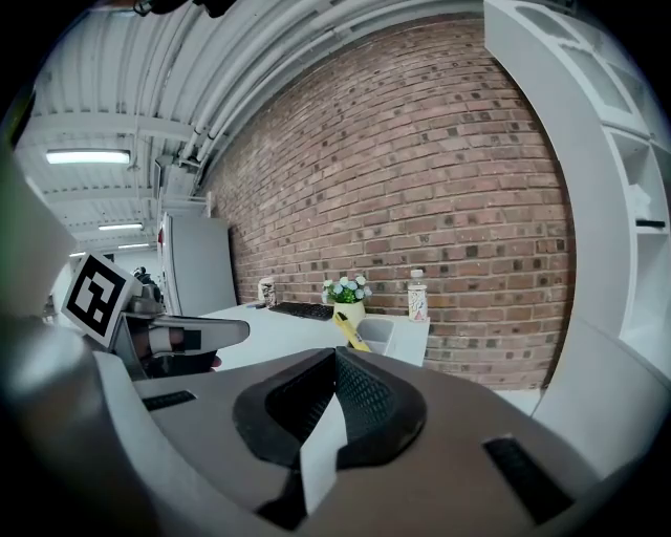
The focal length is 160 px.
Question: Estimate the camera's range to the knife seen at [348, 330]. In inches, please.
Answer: 13.0 inches.

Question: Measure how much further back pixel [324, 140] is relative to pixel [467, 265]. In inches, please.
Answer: 9.2 inches.

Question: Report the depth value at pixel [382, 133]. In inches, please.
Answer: 21.5 inches.

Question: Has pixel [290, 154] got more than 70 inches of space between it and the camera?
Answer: No.

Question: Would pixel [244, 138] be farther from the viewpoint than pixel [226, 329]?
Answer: Yes.

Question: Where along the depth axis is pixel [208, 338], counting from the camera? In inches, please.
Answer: 4.8 inches.

